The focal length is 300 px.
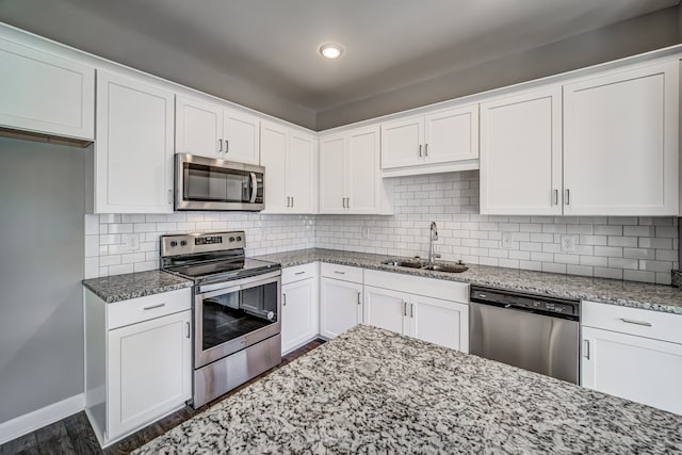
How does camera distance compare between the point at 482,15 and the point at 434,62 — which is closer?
the point at 482,15

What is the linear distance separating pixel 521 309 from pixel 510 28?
2095mm

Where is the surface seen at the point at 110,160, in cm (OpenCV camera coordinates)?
(-152, -44, 199)

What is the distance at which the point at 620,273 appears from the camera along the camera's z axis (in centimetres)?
221

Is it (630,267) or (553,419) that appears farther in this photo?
(630,267)

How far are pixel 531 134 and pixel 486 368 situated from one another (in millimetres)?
1983

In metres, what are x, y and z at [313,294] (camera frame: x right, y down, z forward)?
(-0.29, 0.71, 3.20)

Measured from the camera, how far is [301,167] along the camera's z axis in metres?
3.38

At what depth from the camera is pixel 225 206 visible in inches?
101

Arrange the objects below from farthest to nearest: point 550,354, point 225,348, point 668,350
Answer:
point 225,348
point 550,354
point 668,350

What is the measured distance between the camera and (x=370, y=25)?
2.24 metres

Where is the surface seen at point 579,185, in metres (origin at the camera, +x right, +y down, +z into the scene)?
(1.66, -0.29, 2.10)

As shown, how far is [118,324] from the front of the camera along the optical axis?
5.85ft

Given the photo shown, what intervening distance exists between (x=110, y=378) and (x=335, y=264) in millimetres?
1936

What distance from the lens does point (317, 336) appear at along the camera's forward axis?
3.29m

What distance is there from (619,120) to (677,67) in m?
0.37

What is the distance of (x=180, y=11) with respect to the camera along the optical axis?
2102mm

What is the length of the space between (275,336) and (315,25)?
101 inches

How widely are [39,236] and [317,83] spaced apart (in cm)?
268

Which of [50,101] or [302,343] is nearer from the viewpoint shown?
[50,101]

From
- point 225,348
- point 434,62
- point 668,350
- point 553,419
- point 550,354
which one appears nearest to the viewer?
point 553,419

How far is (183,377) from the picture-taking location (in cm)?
209

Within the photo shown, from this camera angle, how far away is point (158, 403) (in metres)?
1.97
